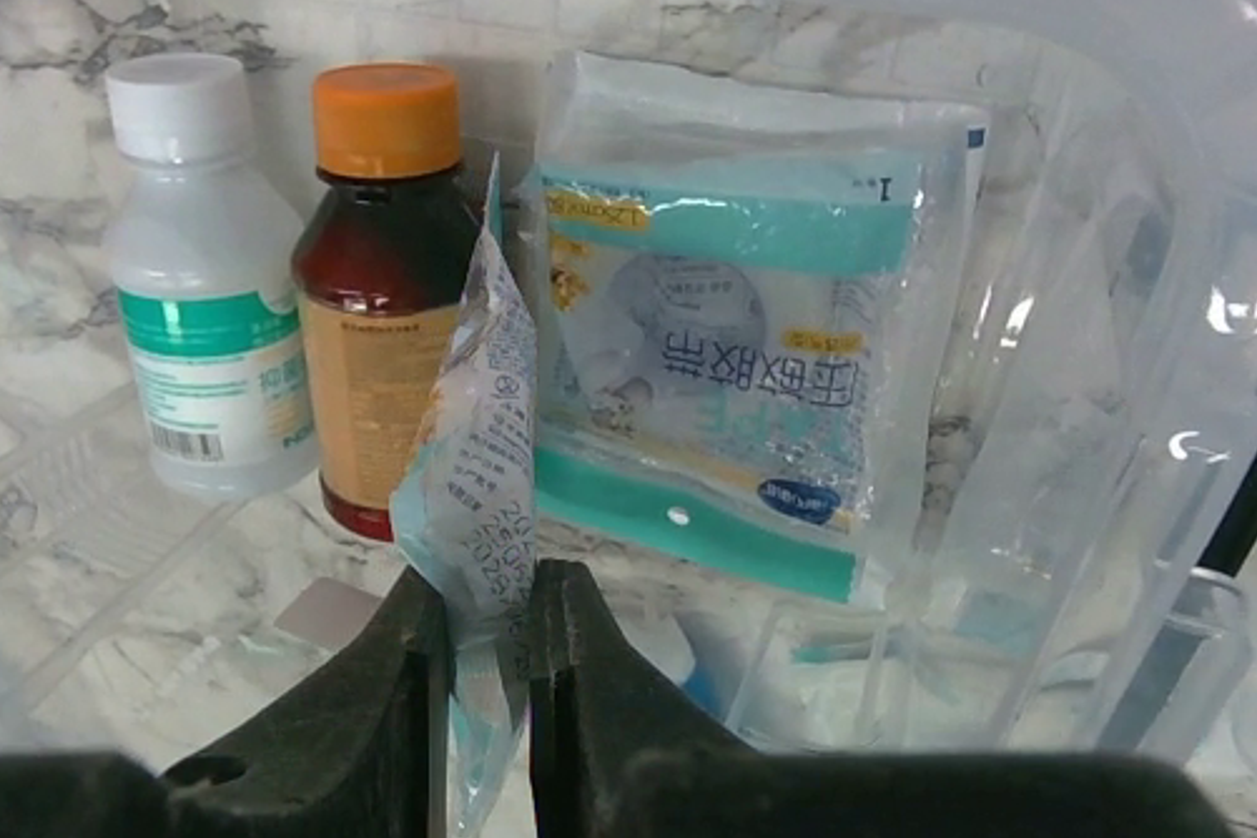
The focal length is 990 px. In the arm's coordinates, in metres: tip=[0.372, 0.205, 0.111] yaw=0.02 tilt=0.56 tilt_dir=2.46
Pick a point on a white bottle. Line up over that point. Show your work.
White bottle: pixel (201, 234)
Spot straight below the gripper: (636, 404)
Error right in the picture ~ -0.097 m
Error up in the picture ~ 0.025 m
Picture right, in the arm's axes = (cos(yaw), sin(yaw)) = (cos(0.02), sin(0.02)) = (1.000, 0.020)
Picture up, in the arm's axes = (-sin(yaw), cos(yaw)) = (-0.020, 1.000)
Move = error right * picture right + error up * picture up = -0.097 * (1.000, 0.020) + 0.025 * (-0.020, 1.000) = (-0.098, 0.023) m
Target = tip + move = (0.372, 0.205) + (-0.098, 0.023) = (0.274, 0.228) m
Length of the move = sqrt((-0.098)**2 + 0.023**2) = 0.101 m
Lined up already (within 0.02 m)? 0.101 >= 0.02, so no
